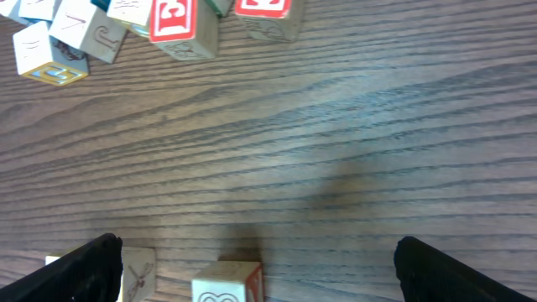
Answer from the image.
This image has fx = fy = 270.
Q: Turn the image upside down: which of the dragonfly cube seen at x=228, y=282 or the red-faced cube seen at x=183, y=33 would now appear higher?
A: The dragonfly cube
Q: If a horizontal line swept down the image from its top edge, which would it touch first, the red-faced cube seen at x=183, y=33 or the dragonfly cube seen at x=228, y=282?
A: The red-faced cube
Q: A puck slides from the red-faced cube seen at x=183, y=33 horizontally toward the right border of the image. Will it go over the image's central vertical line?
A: Yes
